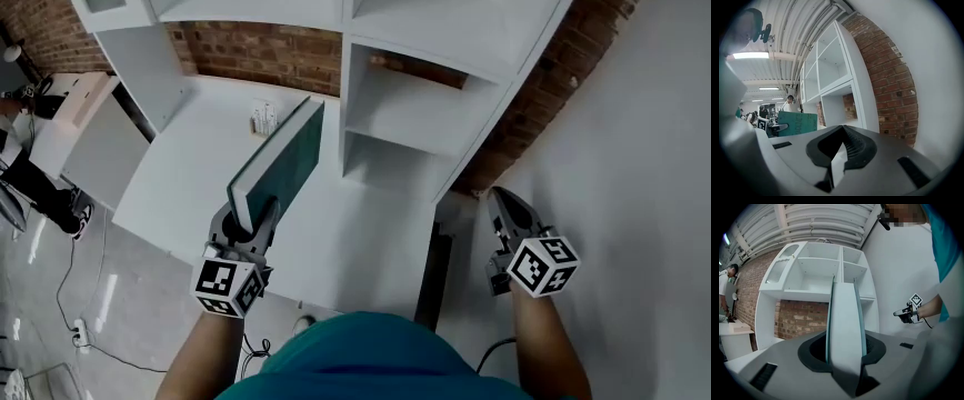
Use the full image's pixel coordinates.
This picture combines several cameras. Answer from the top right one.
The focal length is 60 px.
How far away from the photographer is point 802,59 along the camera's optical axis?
126.7 cm

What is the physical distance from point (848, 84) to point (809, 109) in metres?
0.949

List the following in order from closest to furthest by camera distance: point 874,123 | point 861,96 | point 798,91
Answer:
1. point 861,96
2. point 874,123
3. point 798,91

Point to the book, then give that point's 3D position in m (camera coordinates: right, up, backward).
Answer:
[797, 123], at (-0.269, -0.157, -0.281)

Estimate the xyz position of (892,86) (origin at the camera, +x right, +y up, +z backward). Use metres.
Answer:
(0.367, 0.081, -0.343)

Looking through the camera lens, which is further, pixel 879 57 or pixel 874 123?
pixel 879 57

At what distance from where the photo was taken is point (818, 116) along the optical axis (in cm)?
116.5

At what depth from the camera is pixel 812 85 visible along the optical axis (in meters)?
0.767

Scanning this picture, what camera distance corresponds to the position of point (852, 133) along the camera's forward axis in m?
0.078

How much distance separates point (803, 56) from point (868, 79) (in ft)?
5.815

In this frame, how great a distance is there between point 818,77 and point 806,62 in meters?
0.643

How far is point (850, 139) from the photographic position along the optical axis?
8.0cm

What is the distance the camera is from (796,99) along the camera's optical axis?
3.092 m

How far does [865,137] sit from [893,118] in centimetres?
46.7

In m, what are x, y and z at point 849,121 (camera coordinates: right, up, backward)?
(0.064, -0.202, -0.479)

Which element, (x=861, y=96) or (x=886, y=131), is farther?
(x=886, y=131)

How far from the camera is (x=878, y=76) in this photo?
40.3cm

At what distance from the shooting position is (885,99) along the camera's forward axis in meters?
0.384
